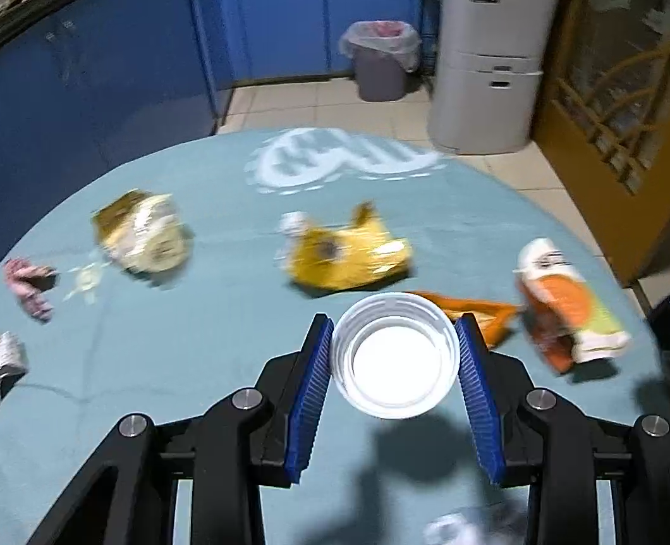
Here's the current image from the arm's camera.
For the log: distance between the round table at [174, 398] and the white plastic cup at [394, 365]? Roughly is fine.
Answer:
about 141 mm
how far is the point at [593, 331] from the point at [311, 496] in real life
Roughly is fine.
Answer:
about 159 mm
Between the round table at [174, 398] and the white plastic cup at [394, 365], which is at greater depth?
Answer:
the round table
Between the point at [237, 28] and the point at [519, 525], what's the distance? Roughly is fine.
Answer:
about 1829 mm
Hey, which is nearer the camera, the point at [244, 398] or the point at [593, 331]?
Answer:
the point at [244, 398]
